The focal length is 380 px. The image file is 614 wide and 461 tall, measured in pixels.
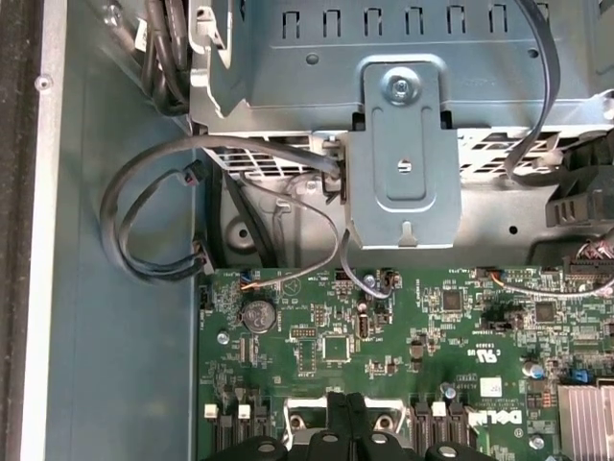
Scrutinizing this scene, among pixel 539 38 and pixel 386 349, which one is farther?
pixel 386 349

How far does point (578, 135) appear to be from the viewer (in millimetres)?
179

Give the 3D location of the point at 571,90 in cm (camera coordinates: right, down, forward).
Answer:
(11.7, -6.4, 16.6)

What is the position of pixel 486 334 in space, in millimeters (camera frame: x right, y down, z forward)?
(113, 63, 238)

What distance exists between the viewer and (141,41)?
0.547ft

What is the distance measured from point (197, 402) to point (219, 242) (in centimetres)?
10.5

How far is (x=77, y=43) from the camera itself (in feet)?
0.433

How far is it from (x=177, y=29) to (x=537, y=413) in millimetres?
285

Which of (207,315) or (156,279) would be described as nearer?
(156,279)

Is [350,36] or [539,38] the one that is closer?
[539,38]

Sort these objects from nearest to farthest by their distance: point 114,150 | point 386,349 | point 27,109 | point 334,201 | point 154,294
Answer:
point 27,109, point 114,150, point 154,294, point 386,349, point 334,201

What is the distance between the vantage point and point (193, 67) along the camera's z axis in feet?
0.389

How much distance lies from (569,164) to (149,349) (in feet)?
0.756

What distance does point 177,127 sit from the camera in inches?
8.77

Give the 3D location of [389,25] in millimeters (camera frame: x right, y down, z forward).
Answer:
(38, -96, 173)

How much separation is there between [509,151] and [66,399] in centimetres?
22.6

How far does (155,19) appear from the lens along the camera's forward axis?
0.476ft

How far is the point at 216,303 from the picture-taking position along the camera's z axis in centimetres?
24.7

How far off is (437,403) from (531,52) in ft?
0.620

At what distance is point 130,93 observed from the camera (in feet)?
0.554

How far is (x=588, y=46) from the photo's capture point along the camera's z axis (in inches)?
6.59

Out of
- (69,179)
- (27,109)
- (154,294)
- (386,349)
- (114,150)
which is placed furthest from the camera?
(386,349)
